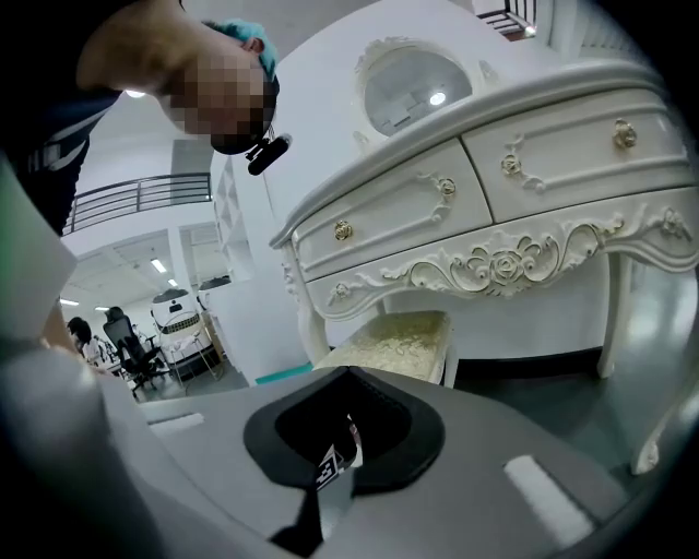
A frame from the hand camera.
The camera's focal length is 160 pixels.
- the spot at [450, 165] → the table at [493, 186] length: 2 in
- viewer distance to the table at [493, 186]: 5 in
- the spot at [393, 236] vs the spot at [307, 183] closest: the spot at [393, 236]
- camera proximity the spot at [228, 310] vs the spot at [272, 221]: the spot at [228, 310]
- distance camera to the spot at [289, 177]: 36 in
